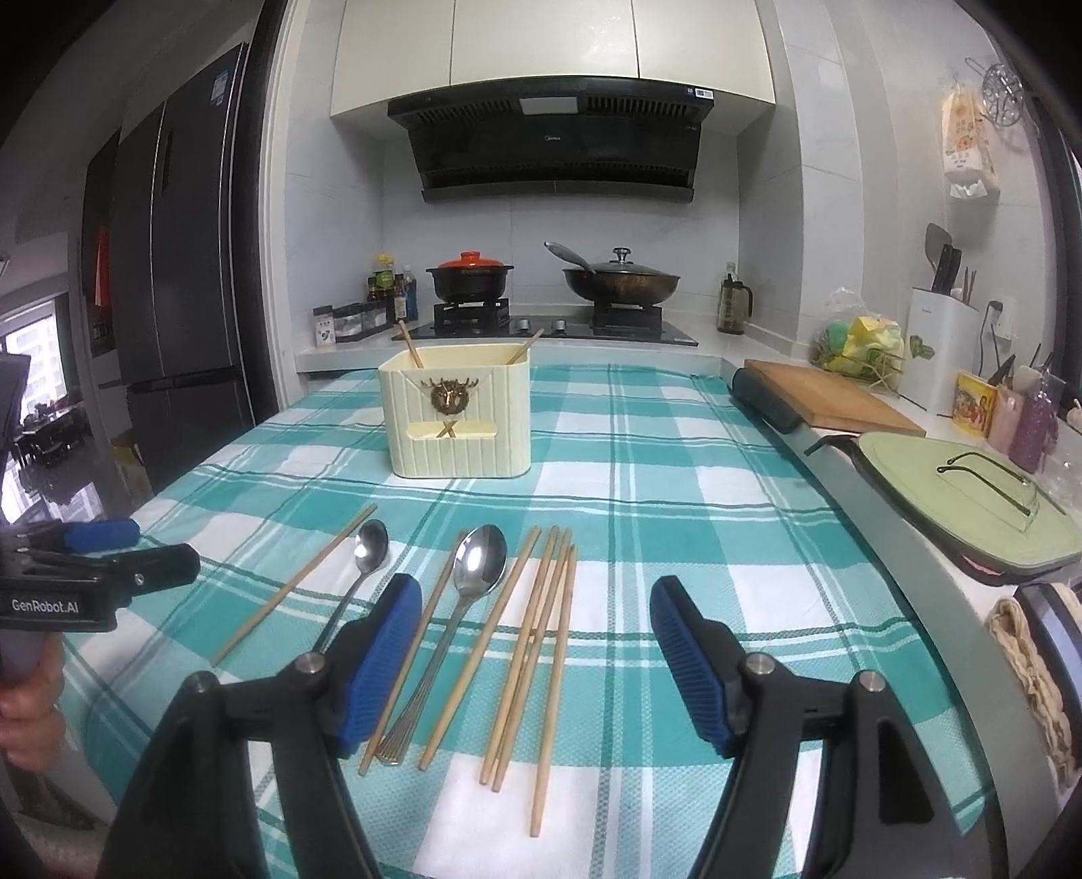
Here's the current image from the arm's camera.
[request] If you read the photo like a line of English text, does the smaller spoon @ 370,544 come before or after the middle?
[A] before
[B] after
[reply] A
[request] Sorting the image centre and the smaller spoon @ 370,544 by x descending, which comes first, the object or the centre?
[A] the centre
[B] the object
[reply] A
